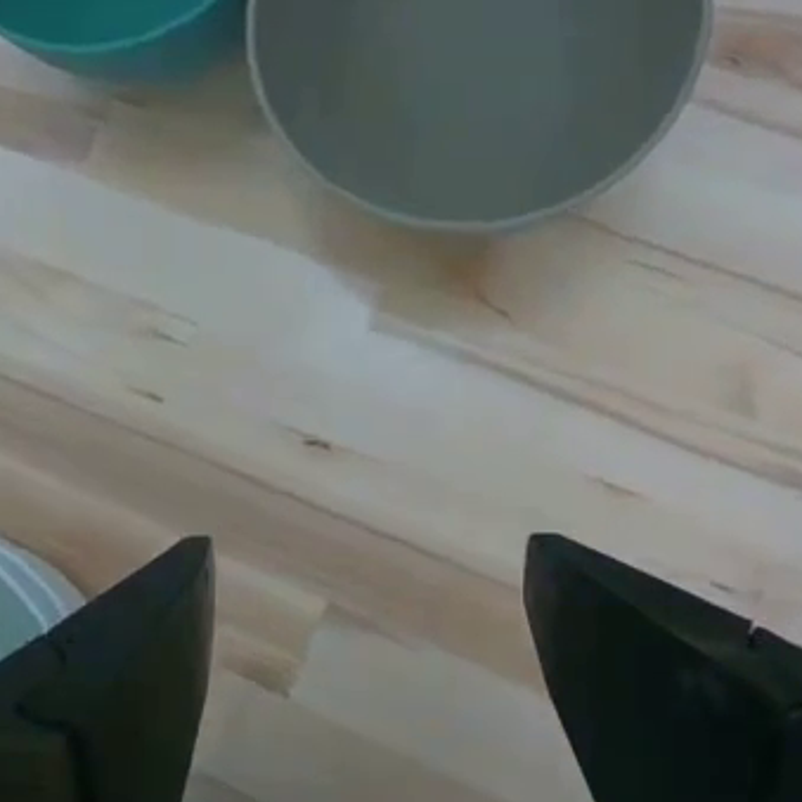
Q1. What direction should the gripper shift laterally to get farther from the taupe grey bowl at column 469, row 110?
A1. left

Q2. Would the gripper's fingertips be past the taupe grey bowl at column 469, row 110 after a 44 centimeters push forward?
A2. yes

